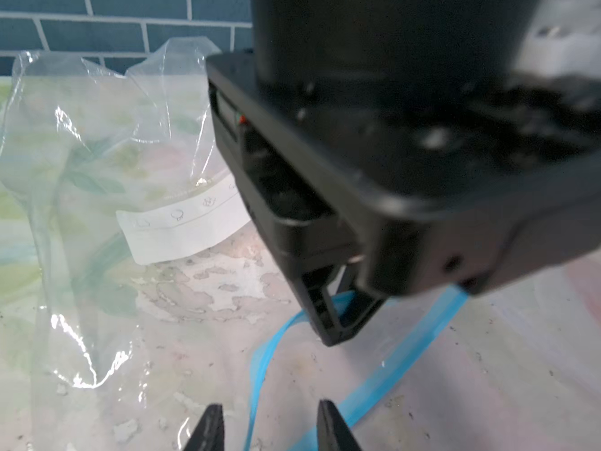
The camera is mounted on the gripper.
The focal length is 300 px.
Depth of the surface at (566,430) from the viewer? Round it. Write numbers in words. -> twenty centimetres
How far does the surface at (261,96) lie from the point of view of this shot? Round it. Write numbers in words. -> seven centimetres
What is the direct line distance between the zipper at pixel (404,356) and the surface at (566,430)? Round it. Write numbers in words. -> ten centimetres
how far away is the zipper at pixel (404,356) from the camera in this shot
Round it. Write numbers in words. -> twenty-one centimetres
